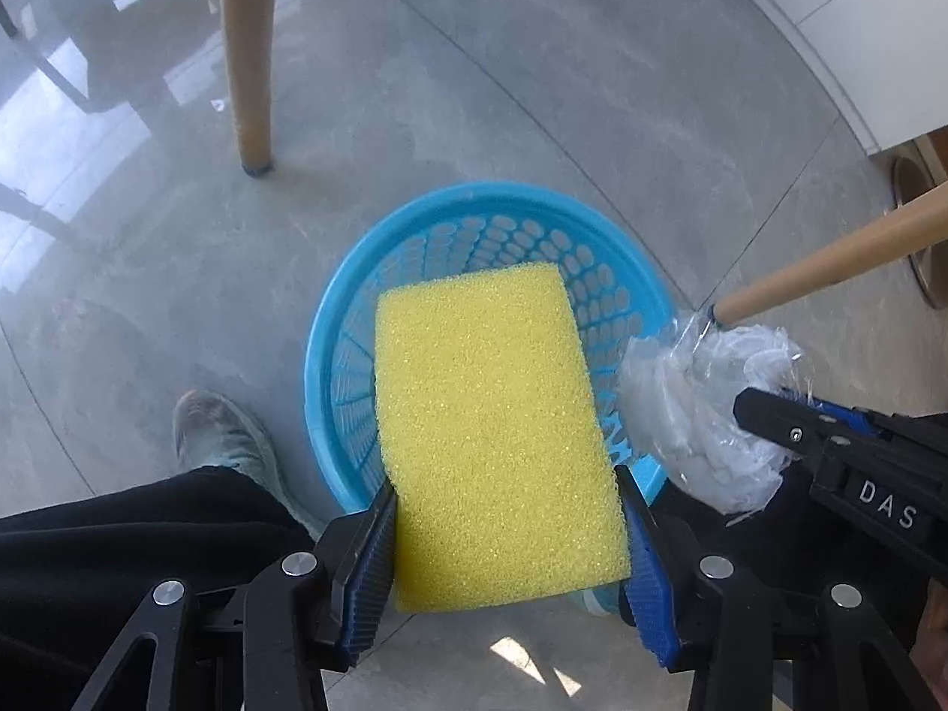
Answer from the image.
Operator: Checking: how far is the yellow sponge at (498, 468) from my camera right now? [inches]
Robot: 4.4 in
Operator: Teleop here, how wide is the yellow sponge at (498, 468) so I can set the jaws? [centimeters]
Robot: 5.5 cm
